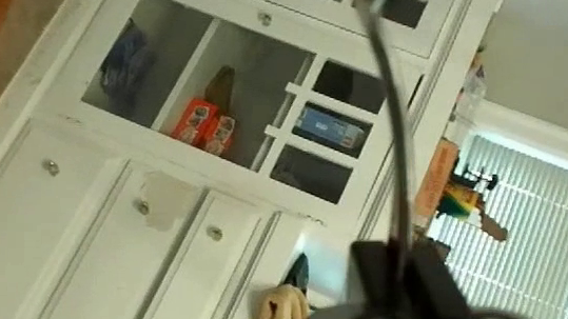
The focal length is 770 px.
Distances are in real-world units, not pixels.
range the spot at (523, 53) to the spot at (99, 98)	4 ft
depth of the spot at (523, 53)	8 ft
deeper object, the spot at (252, 274) vs the spot at (99, 98)	the spot at (99, 98)
nearest to cam (the spot at (42, 266)|the spot at (177, 132))	the spot at (42, 266)
distance camera to the spot at (407, 37)	7 ft
the spot at (41, 0) distance from viewpoint	7 ft
